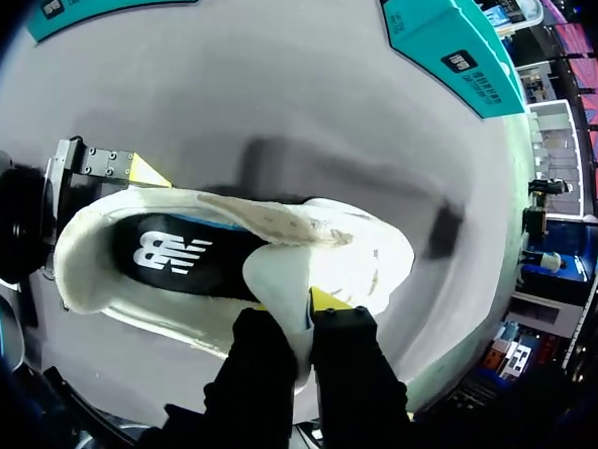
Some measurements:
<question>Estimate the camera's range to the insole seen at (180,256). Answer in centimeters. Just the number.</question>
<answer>13.8</answer>
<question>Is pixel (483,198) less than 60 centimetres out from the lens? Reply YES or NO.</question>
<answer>YES</answer>
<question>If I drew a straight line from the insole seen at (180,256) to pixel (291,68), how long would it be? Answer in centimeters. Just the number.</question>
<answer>21.1</answer>
